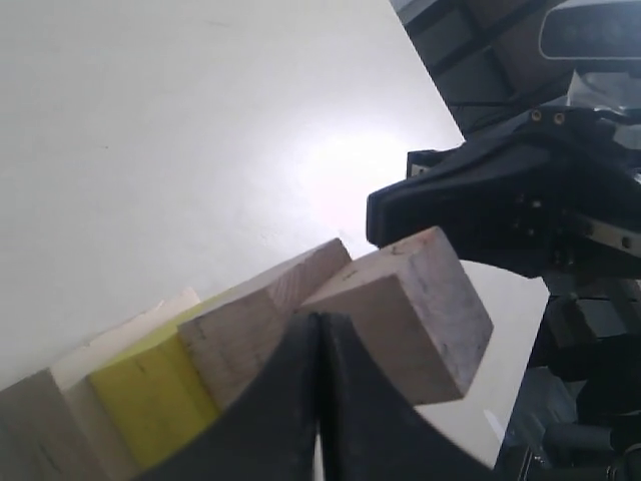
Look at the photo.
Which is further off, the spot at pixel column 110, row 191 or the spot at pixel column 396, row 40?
The spot at pixel column 396, row 40
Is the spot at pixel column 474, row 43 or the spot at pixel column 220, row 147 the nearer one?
The spot at pixel column 220, row 147
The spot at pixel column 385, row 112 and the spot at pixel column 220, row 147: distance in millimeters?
About 322 millimeters
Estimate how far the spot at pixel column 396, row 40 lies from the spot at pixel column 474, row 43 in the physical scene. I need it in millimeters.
About 2035 millimeters
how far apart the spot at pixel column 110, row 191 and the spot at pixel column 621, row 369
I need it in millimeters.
About 1477 millimeters
